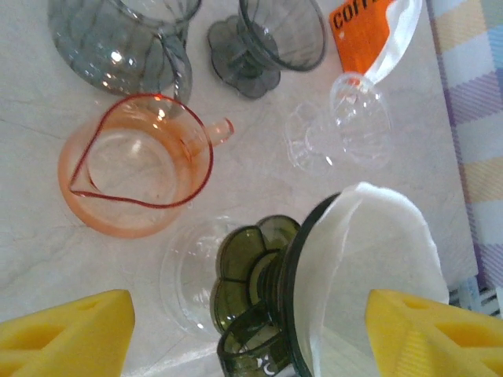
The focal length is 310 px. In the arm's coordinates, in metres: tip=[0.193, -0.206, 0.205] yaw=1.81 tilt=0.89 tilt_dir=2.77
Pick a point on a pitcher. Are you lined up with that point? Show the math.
Pitcher: at (122, 45)
Where the gripper would land if lowered straight down: (111, 280)
Gap right in the picture ≈ -0.021 m, after correcting for the viewing angle (in raw pixels, the point is right of the landing spot)
Gap up in the picture ≈ 0.165 m
Picture right, in the arm's axes = (cos(yaw), sin(yaw)) = (cos(1.81), sin(1.81)) = (-0.237, 0.972)
Picture up, in the arm's axes = (-sin(yaw), cos(yaw)) = (-0.972, -0.237)
Move = gap right × picture right + gap up × picture up = -0.021 × (-0.237, 0.972) + 0.165 × (-0.972, -0.237) = (-0.155, -0.060) m
New position = tip + move = (0.193, -0.206) + (-0.155, -0.060) = (0.038, -0.266) m
Distance to move = √((-0.155)² + (-0.060)²) = 0.166 m
Lined up (within 0.02 m)? 0.166 ≥ 0.02, so no
